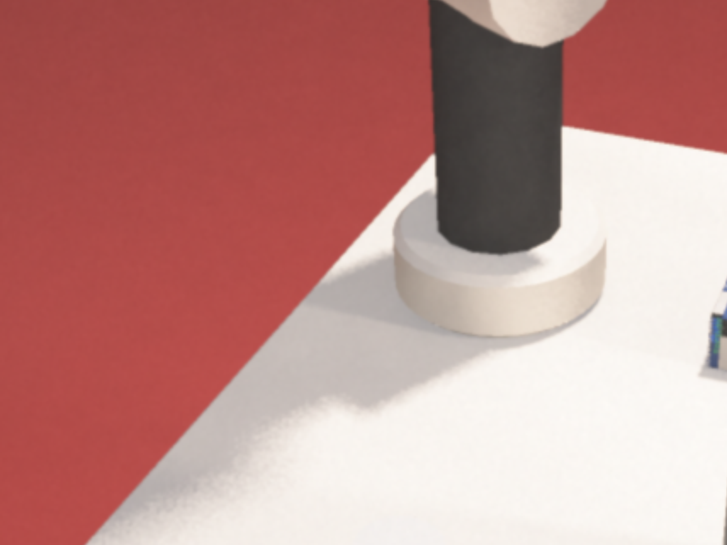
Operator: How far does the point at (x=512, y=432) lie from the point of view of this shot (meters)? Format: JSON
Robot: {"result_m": 0.74}
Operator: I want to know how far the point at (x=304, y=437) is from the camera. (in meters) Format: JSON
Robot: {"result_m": 0.74}
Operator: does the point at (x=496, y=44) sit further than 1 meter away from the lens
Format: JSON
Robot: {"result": false}
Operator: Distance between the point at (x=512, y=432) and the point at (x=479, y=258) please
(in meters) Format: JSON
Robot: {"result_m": 0.09}
